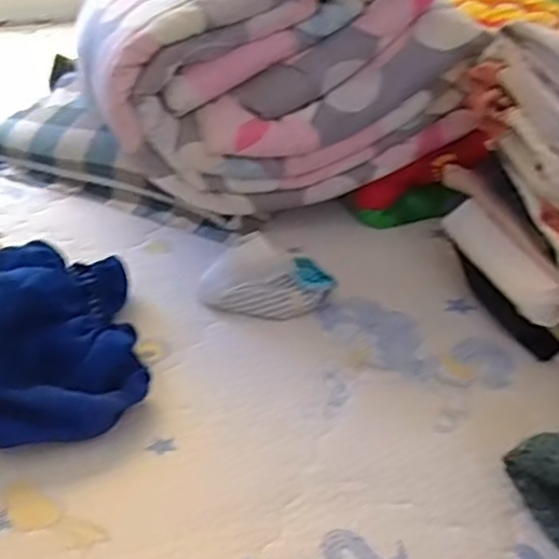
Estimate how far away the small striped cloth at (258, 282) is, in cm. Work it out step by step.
Endpoints: (198, 282), (335, 282)
Real size: about 16.2 cm
Size in the image = 335 - 198 = 137 px
Focal length: about 690 px
Depth = focal length * real size / size in the image = 690 * 16.2 / 137 = 81.6 cm
